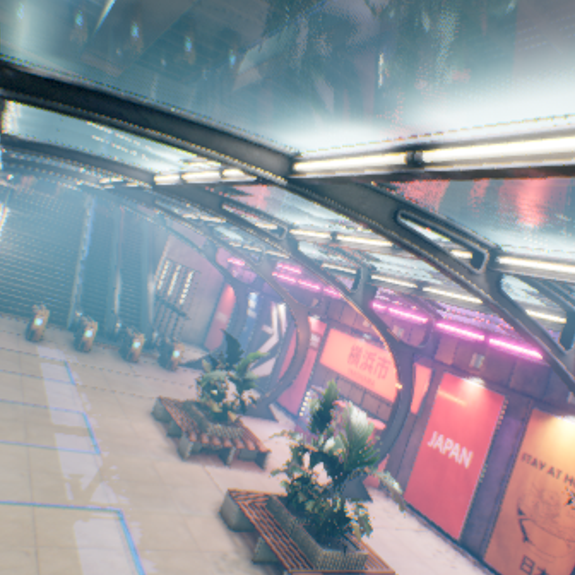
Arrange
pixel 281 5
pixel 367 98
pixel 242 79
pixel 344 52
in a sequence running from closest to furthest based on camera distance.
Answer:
pixel 281 5, pixel 344 52, pixel 367 98, pixel 242 79

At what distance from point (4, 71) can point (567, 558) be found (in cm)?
1427

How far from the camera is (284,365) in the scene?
26.5m

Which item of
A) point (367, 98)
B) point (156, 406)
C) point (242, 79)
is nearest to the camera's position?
point (156, 406)

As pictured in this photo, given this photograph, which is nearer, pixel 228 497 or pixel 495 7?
pixel 228 497

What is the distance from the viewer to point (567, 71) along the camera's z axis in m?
15.8

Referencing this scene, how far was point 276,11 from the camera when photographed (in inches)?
828

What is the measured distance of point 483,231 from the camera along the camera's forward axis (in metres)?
46.1

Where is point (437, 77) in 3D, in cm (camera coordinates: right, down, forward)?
(610, -840, 2146)

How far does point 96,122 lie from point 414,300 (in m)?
12.7

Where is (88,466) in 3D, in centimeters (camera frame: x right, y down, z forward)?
(-461, 424, 1354)

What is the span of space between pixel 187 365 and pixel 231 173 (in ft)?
71.4

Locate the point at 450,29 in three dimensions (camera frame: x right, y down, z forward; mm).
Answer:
(5671, -8797, 18258)

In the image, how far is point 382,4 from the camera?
19871 mm

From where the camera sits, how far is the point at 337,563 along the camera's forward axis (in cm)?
1075

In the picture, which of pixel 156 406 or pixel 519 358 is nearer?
pixel 519 358

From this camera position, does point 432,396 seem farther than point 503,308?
Yes

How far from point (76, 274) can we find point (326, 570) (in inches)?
1027

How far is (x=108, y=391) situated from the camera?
20.3 meters

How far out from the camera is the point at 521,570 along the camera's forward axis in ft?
43.3

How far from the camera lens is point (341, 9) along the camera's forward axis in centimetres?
2286

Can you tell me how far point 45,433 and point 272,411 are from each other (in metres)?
10.3

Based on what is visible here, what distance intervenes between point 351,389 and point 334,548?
1087 centimetres
